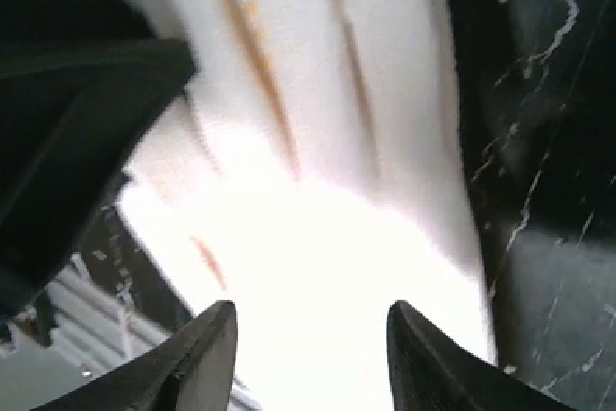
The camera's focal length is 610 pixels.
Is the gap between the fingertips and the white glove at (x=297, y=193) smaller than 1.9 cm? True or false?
False.
